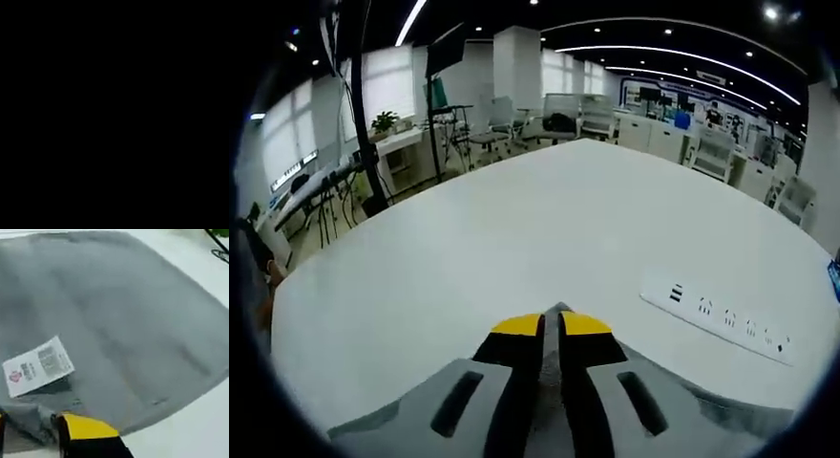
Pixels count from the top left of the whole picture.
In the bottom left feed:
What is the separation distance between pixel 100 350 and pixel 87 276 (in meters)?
0.14

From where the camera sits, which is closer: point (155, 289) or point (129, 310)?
point (129, 310)

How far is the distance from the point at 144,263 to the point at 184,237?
1.585 ft

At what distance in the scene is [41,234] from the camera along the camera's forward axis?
1.281 ft

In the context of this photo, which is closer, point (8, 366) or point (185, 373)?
point (8, 366)

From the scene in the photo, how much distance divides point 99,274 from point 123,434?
0.776 feet

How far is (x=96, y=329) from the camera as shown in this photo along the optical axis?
0.744ft

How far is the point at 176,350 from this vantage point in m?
0.24

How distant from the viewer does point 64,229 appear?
1.516 feet

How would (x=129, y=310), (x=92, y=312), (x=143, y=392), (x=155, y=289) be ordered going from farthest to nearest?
1. (x=155, y=289)
2. (x=129, y=310)
3. (x=92, y=312)
4. (x=143, y=392)

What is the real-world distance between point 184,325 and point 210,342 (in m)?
0.04

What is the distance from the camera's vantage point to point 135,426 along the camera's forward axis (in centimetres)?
16.2

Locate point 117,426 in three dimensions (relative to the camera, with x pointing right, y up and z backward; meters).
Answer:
(0.005, -0.059, -0.158)

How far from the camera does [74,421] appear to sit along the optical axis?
10.4 cm

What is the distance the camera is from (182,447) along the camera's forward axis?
16.0cm

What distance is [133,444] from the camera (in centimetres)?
15.1

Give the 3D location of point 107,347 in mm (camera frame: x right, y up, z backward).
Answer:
(-7, -4, -213)

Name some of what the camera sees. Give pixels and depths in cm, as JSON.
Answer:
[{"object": "grey towel", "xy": [114, 321], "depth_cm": 24.6}, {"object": "white label", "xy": [38, 365], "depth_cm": 16.1}]
